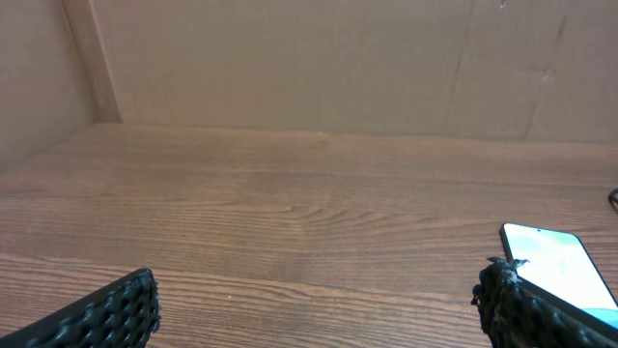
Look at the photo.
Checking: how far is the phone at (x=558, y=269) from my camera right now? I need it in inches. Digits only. 11.9
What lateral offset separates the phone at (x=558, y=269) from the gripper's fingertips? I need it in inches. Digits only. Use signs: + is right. 9.6
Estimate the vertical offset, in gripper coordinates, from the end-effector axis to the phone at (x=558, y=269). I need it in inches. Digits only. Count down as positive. 5.7
